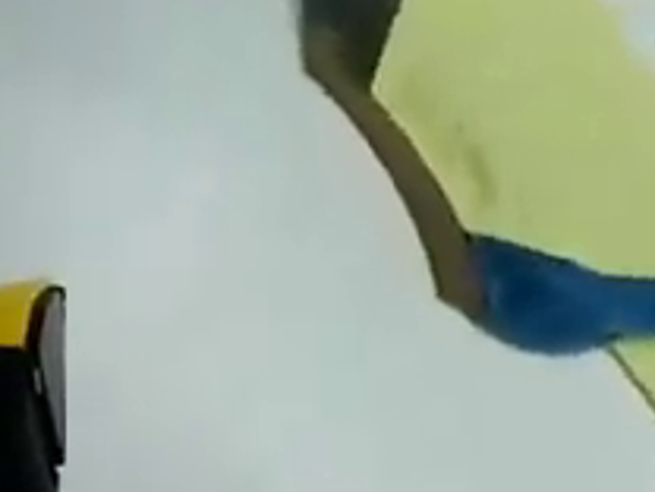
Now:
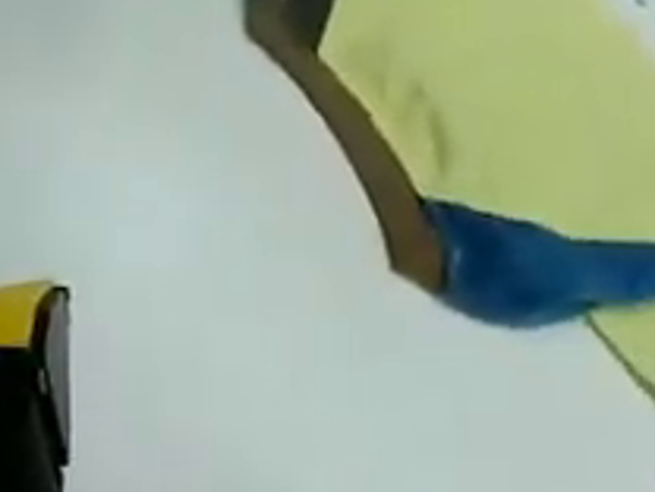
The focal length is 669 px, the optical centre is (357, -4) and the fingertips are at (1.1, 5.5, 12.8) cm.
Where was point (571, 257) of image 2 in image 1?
[600, 291]
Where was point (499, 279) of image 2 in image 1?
[535, 310]
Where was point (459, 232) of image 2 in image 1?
[499, 265]
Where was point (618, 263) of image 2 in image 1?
[641, 298]
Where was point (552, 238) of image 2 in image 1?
[584, 273]
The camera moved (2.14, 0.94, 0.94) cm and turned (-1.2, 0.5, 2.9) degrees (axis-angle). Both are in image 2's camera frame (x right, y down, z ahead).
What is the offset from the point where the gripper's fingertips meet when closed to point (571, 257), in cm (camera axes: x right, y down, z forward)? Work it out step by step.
Match in image 1: (600, 291)
Lens distortion: too large to triangulate
Estimated depth ≈ 25.6 cm
Right of the camera ≈ 9.0 cm
Down from the camera ≈ 11.0 cm
Offset = (right, down, depth) - fingertips = (9.0, 11.0, 25.6) - (1.1, 5.5, 12.8) = (7.9, 5.5, 12.8) cm
Between the fingers? no
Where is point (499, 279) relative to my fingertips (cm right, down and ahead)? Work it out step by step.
Match in image 1: (535, 310)
Lens distortion: too large to triangulate
Estimated depth ≈ 23.8 cm
Right of the camera ≈ 5.5 cm
Down from the camera ≈ 10.9 cm
Offset = (right, down, depth) - fingertips = (5.5, 10.9, 23.8) - (1.1, 5.5, 12.8) = (4.4, 5.4, 11.0) cm
Between the fingers? no
